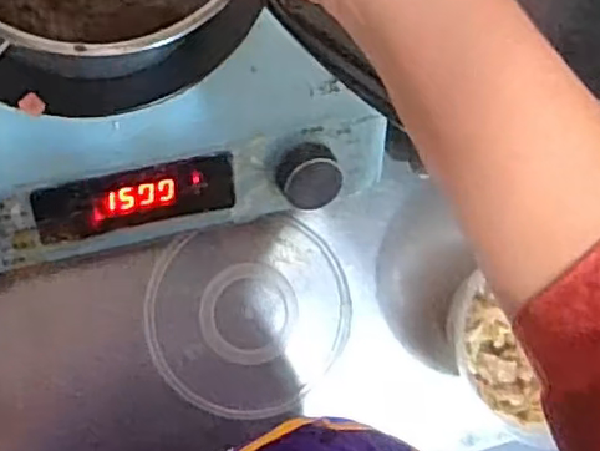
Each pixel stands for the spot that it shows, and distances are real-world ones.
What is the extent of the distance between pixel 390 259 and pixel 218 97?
0.611 feet

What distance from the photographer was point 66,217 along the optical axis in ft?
1.537

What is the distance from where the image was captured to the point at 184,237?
53.8 centimetres

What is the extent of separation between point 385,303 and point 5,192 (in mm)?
289

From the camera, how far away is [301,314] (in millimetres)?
568

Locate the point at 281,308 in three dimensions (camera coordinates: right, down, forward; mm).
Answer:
(-14, 59, 562)

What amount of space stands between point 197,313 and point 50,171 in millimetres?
151

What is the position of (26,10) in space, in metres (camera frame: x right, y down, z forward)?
(-0.156, -0.122, 0.431)

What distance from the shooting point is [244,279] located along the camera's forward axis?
0.553m

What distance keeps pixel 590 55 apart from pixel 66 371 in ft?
1.378

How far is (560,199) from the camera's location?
263mm

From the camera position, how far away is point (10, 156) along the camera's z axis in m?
0.444

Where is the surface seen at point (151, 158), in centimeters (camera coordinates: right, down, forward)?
(-9.2, -4.1, 47.6)

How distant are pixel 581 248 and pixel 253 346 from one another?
322mm

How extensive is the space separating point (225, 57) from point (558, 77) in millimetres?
260

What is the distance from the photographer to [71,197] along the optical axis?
464 mm

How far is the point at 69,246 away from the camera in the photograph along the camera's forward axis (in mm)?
480

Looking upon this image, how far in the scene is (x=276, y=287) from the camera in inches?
22.07
